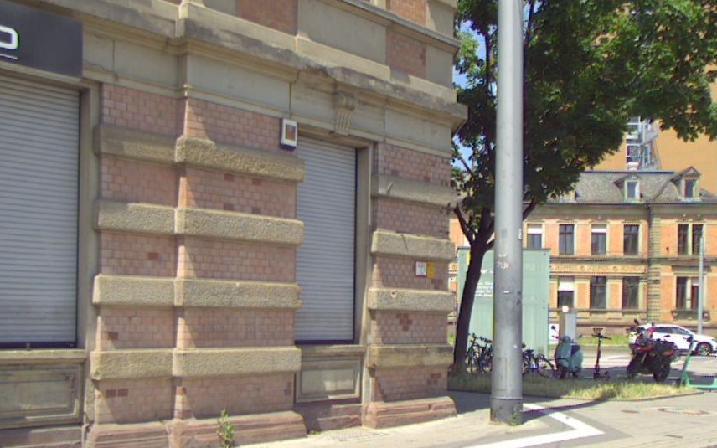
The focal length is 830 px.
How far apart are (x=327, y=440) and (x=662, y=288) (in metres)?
65.4

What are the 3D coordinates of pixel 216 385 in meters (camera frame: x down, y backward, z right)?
(1.57, -8.25, -1.44)

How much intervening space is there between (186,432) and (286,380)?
1.52m

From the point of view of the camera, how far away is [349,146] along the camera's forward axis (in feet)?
34.0

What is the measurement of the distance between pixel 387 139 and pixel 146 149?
11.5ft

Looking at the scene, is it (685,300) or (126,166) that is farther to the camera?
(685,300)

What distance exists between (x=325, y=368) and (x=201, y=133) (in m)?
3.04

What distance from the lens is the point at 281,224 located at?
896 centimetres

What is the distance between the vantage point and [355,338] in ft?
33.4

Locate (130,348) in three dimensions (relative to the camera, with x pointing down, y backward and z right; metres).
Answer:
(1.13, -7.64, -2.17)

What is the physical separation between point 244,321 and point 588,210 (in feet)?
213

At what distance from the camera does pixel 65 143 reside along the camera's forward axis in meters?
7.64

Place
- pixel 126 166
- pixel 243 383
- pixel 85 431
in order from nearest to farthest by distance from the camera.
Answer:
pixel 85 431 < pixel 126 166 < pixel 243 383

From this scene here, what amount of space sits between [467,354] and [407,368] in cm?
1030

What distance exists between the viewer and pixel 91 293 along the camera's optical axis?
24.6 feet

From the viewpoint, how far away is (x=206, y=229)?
26.9ft

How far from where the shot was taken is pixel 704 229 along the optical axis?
231 ft

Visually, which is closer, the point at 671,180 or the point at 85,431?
the point at 85,431

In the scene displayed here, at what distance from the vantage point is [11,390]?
686cm

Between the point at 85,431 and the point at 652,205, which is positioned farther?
the point at 652,205

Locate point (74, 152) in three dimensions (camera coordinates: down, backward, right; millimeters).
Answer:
(-654, -7720, -2685)

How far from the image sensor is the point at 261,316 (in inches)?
346

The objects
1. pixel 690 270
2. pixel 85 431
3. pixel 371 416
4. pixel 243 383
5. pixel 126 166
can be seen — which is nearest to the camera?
pixel 85 431
